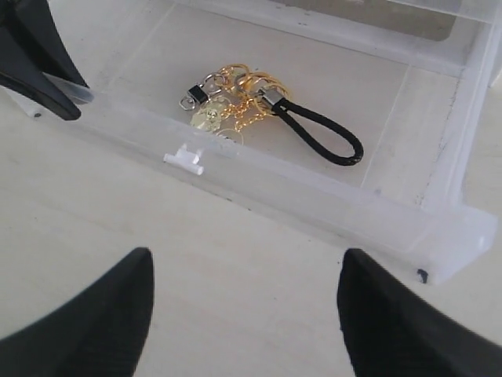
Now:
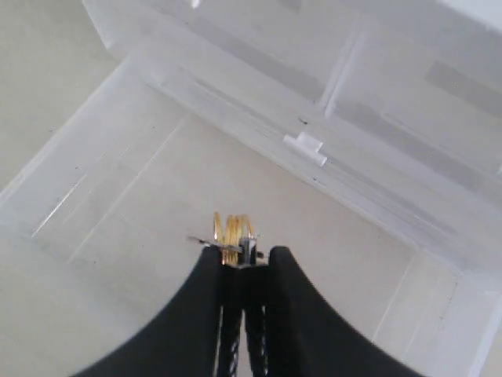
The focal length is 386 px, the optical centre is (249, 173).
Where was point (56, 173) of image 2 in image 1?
hidden
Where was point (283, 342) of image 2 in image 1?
on the gripper
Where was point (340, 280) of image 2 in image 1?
[338, 101]
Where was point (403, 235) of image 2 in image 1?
[394, 51]
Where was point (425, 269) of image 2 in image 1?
[422, 77]
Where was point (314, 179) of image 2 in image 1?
[298, 22]
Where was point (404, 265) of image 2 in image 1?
[400, 77]
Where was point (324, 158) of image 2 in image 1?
out of view
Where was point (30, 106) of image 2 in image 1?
hidden
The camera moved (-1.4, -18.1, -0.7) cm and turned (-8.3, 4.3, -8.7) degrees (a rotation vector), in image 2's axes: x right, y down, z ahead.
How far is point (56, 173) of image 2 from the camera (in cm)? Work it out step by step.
In image 1: hidden, so can't triangulate
Depth: about 34.4 cm
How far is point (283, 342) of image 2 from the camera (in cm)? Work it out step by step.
In image 1: it moves with the camera, so can't triangulate
Depth: about 8.0 cm
